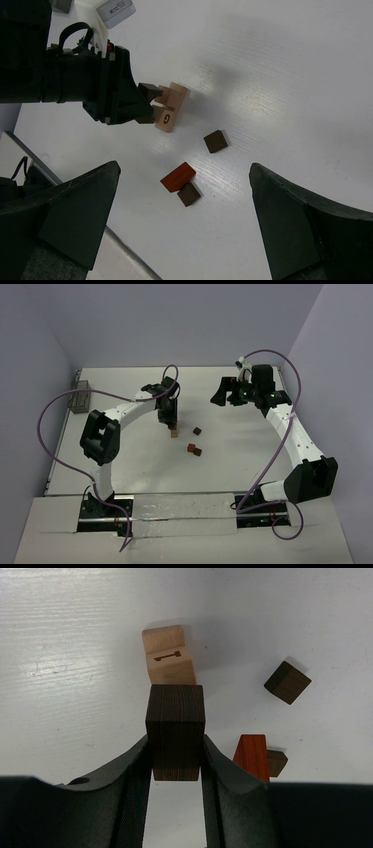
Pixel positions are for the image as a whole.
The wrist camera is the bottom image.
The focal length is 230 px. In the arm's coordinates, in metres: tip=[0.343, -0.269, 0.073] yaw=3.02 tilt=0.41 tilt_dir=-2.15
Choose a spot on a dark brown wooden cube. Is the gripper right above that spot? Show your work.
Dark brown wooden cube: at (175, 722)
Spot straight below the gripper: (176, 736)
Offset right in the image ≈ -0.004 m
Offset up in the image ≈ 0.027 m
Image right, in the arm's axes = (cos(yaw), sin(yaw)) = (cos(3.02), sin(3.02)) = (-0.993, 0.121)
Image up, in the arm's axes = (-sin(yaw), cos(yaw)) = (-0.121, -0.993)
Move = offset right * image right + offset up * image up = -0.004 * (-0.993, 0.121) + 0.027 * (-0.121, -0.993) = (0.001, -0.027) m
Goal = tip + move = (0.343, -0.269) + (0.001, -0.027) = (0.344, -0.296) m
Length of the move = sqrt(0.001^2 + (-0.027)^2) = 0.027 m
Lined up (within 0.02 m)? 0.027 >= 0.02, so no
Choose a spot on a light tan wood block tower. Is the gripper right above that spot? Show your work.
Light tan wood block tower: at (169, 661)
Spot straight below the gripper: (176, 736)
Offset right in the image ≈ -0.001 m
Offset up in the image ≈ 0.043 m
Image right, in the arm's axes = (cos(yaw), sin(yaw)) = (cos(3.02), sin(3.02)) = (-0.993, 0.121)
Image up, in the arm's axes = (-sin(yaw), cos(yaw)) = (-0.121, -0.993)
Move = offset right * image right + offset up * image up = -0.001 * (-0.993, 0.121) + 0.043 * (-0.121, -0.993) = (-0.004, -0.043) m
Goal = tip + move = (0.343, -0.269) + (-0.004, -0.043) = (0.339, -0.312) m
Length of the move = sqrt((-0.004)^2 + (-0.043)^2) = 0.043 m
Lined up (within 0.02 m)? 0.043 >= 0.02, so no
